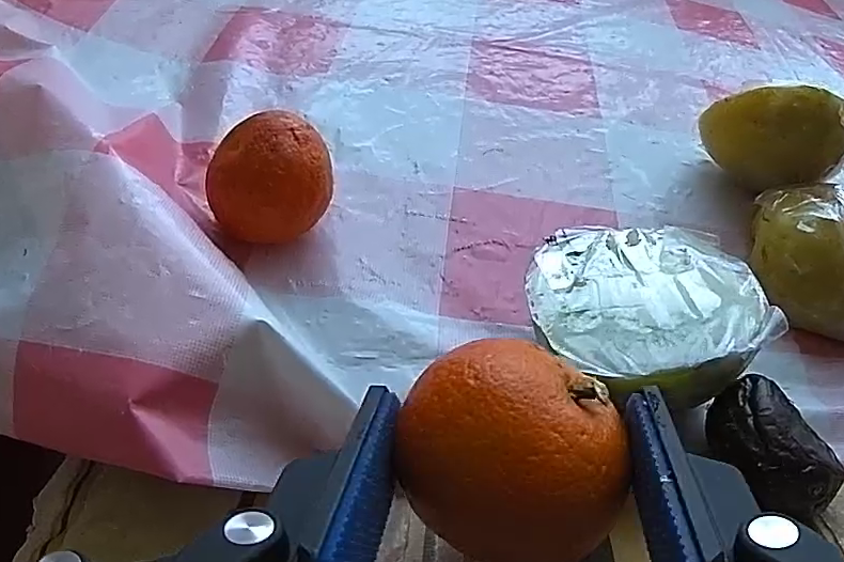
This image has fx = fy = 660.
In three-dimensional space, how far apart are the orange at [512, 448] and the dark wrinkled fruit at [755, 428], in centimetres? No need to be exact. Roughly 7 centimetres in a straight line.
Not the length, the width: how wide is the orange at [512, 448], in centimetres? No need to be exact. 4 centimetres, roughly.
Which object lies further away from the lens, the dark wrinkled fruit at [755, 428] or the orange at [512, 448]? The dark wrinkled fruit is the more distant one.
